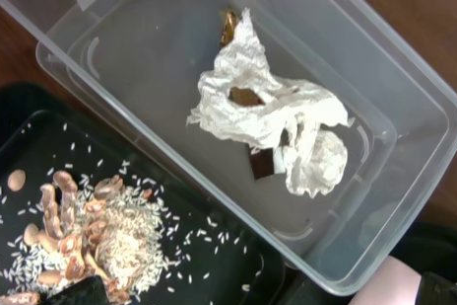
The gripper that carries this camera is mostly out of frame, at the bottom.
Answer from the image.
For the next grasp on the black tray at column 11, row 138, shift left or shift right?
left
